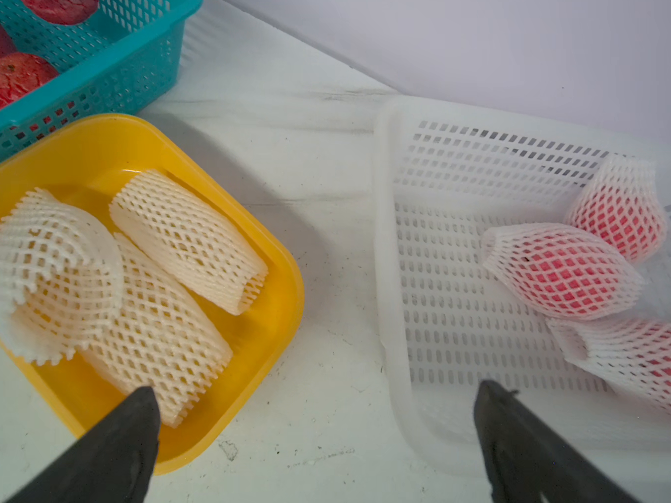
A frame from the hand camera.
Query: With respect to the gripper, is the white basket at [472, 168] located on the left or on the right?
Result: Right
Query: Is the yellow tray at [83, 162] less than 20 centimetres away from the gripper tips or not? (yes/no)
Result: No
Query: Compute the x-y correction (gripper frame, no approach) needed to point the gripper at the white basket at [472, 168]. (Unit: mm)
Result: Right by 168 millimetres; down by 33 millimetres
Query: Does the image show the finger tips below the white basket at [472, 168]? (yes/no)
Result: Yes
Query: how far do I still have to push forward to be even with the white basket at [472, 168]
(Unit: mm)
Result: 279 millimetres
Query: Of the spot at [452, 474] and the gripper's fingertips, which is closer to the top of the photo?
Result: The gripper's fingertips
